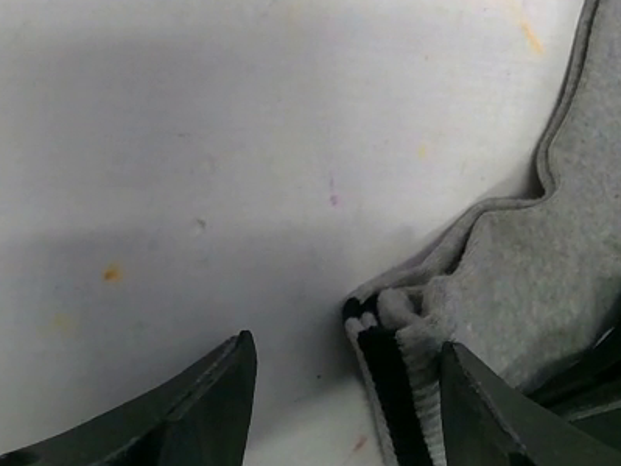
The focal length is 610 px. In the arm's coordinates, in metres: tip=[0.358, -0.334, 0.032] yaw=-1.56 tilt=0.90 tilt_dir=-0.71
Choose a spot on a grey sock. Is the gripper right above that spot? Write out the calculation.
Grey sock: pixel (522, 282)
Where the gripper would land: (303, 332)
Offset right in the picture ≈ 0.081 m
Offset up in the picture ≈ 0.003 m
Picture right, in the arm's axes = (cos(yaw), sin(yaw)) = (cos(-1.56), sin(-1.56)) = (0.011, -1.000)
Picture up, in the arm's axes = (-sin(yaw), cos(yaw)) = (1.000, 0.011)
Move = offset right · picture right + offset up · picture up = 0.081 · (0.011, -1.000) + 0.003 · (1.000, 0.011) = (0.004, -0.081) m
Goal = tip + move = (0.358, -0.334) + (0.004, -0.081) = (0.362, -0.415) m
Length of the move = √(0.004² + (-0.081)²) = 0.081 m
Lined up (within 0.02 m)? 0.081 ≥ 0.02, so no
